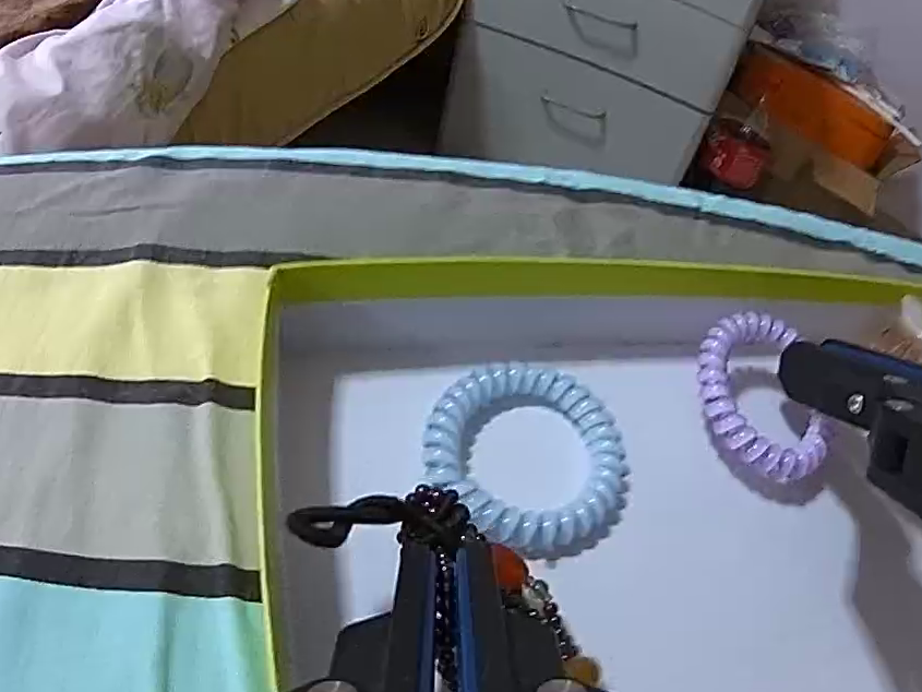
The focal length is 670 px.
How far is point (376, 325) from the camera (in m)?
0.178
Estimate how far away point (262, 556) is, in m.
0.116
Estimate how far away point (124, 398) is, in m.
0.166
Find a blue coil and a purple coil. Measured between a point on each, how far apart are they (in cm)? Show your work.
Blue coil: pixel (485, 391), depth: about 17.7 cm
Purple coil: pixel (739, 440), depth: about 18.1 cm
Difference in the image plane: about 7.6 cm
Depth difference = 18.1 - 17.7 = 0.4 cm
Straight-line distance = sqrt(difference in the image plane^2 + depth difference^2) = sqrt(7.6^2 + 0.4^2) = 7.6 cm
